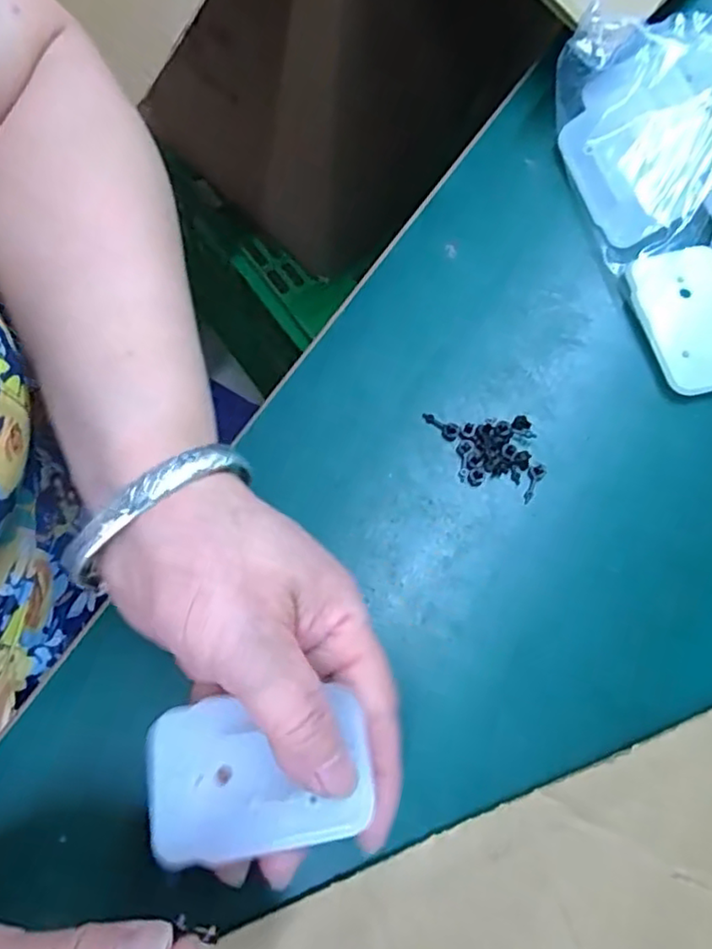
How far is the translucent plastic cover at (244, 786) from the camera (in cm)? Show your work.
Endpoints: (145, 777), (374, 777)
Real span ≈ 7.1 cm
Span in the image = 374 − 145 = 229 px
Focal length ≈ 640 px
Distance from the camera = focal length × real span / span in the image = 640 × 7.1 / 229 = 19.8 cm
